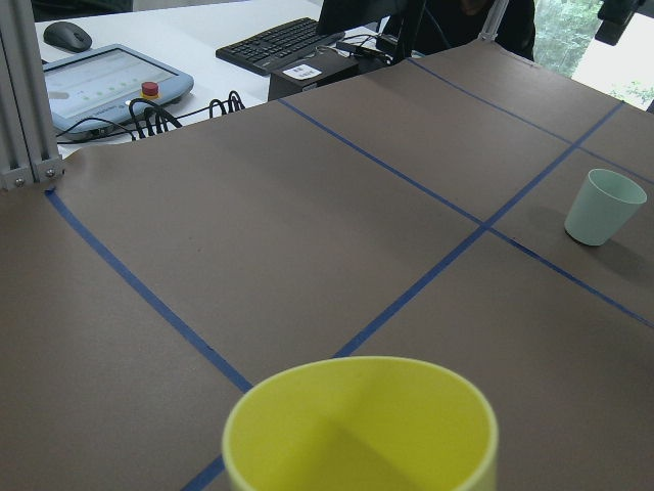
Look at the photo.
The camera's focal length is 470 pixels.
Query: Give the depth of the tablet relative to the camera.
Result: 864 millimeters.
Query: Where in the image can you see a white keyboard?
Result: Can't see any white keyboard.
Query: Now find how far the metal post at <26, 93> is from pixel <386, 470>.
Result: 492 millimeters.
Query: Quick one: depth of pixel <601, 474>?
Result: 398 millimeters.
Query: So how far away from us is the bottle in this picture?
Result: No bottle visible.
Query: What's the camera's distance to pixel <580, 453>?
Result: 409 millimeters.
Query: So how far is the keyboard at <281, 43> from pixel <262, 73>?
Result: 182 millimeters.
